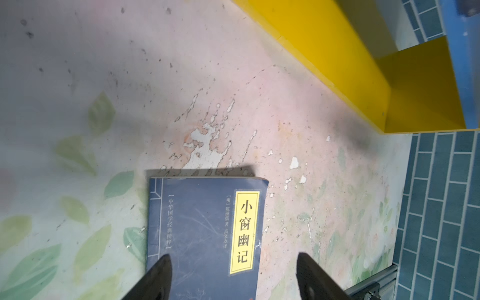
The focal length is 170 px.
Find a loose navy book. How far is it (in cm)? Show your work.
Location: (202, 233)
Endpoints: (147, 232), (261, 236)
Span in the image = sqrt((261 - 147)^2 + (236 - 232)^2) = 114 px
True span: about 12.6 cm
Distance from the camera = focal length * true span / span in the image = 170 * 12.6 / 114 = 18.8 cm
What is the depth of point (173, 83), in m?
0.158
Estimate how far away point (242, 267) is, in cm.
19.8
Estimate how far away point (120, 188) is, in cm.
14.2
